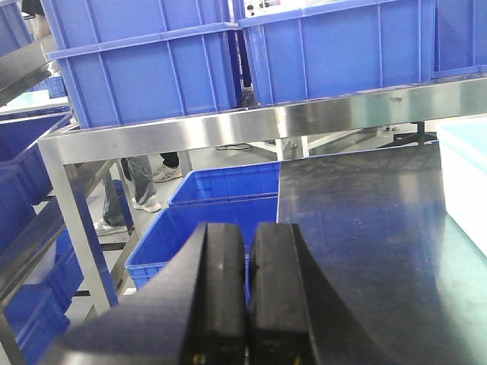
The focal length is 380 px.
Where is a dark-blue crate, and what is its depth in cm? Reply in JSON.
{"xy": [175, 72], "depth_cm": 69.9}
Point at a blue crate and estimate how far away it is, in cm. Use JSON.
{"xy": [175, 224], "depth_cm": 117.9}
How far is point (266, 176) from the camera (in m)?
1.457
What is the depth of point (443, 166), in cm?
42.4
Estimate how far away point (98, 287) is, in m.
0.825
